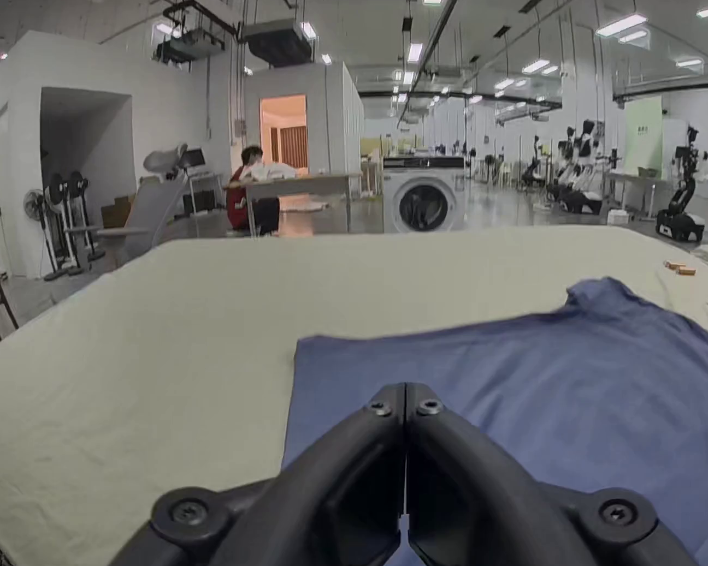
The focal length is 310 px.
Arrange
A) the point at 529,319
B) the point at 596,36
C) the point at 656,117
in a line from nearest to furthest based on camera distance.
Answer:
the point at 529,319 < the point at 656,117 < the point at 596,36

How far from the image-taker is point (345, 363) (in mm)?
433

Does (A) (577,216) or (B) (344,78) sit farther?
(B) (344,78)

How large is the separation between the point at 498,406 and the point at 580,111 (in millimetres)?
7649

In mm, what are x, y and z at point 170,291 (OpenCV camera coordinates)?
(-460, 31, 699)

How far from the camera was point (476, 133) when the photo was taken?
269.21 inches

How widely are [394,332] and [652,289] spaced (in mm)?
615

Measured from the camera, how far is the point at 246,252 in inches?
38.31

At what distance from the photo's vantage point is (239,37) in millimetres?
4743

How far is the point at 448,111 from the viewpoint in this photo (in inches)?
268.43

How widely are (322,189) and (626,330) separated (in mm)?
1991

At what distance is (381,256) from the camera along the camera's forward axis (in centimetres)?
85.6

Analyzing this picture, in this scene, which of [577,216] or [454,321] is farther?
[577,216]

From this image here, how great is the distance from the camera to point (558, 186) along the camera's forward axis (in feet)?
15.039

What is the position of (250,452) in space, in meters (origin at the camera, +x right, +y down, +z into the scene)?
(-0.116, 0.183, 0.297)

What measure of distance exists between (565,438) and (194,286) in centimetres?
79.2

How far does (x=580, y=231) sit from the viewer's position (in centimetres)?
97.3

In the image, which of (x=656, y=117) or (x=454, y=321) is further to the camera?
(x=656, y=117)

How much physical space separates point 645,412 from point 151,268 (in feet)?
3.950

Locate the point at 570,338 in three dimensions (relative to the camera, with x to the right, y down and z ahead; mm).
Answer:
(339, 99, 409)

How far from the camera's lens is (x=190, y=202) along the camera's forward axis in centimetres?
541.0

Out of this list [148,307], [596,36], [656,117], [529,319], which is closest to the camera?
[529,319]

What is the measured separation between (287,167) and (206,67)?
5.555 metres
